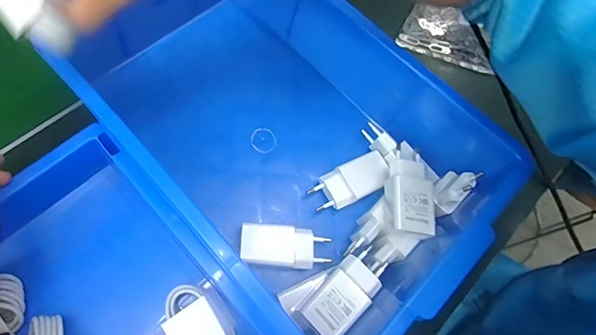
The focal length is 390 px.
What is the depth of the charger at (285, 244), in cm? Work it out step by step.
Edges: (240, 249), (331, 259)
Actual size: about 8.0 cm
Size in pixels = sqrt((331 - 240)^2 + (259 - 249)^2) = 92 px
Depth = focal length * actual size / size in pixels = 390 * 8.0 / 92 = 33.9 cm
